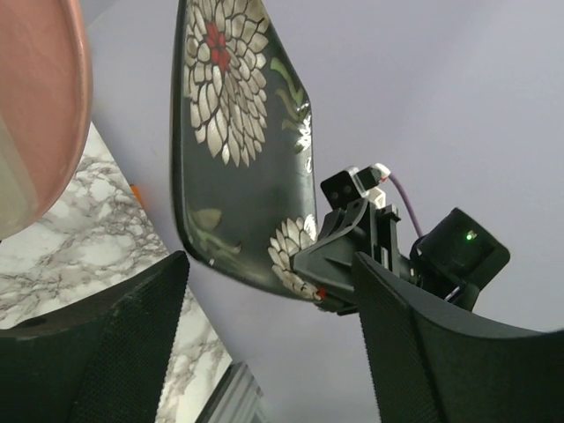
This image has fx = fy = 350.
| 3D dist the surface at (426, 385) to the surface at (469, 94) | 55.6 cm |
| the surface at (253, 368) z distance from camera | 75.8 cm |
| the surface at (92, 353) depth | 7.6 cm |
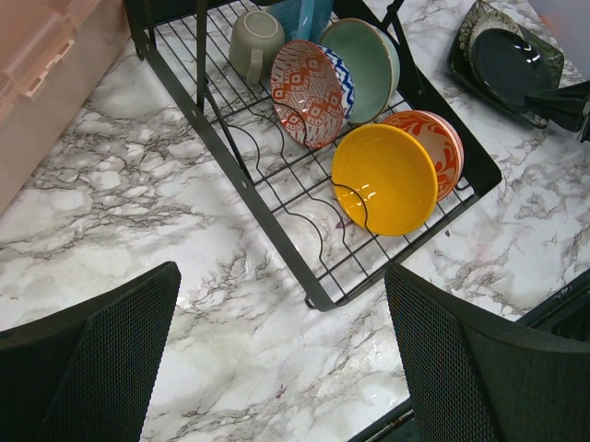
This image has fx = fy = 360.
| 3D dist the surface at (61, 229) to the surface at (382, 389) | 37.7 cm |
| the surface at (382, 389) z distance from camera | 39.3 cm |
| the surface at (169, 149) depth | 41.8 cm |
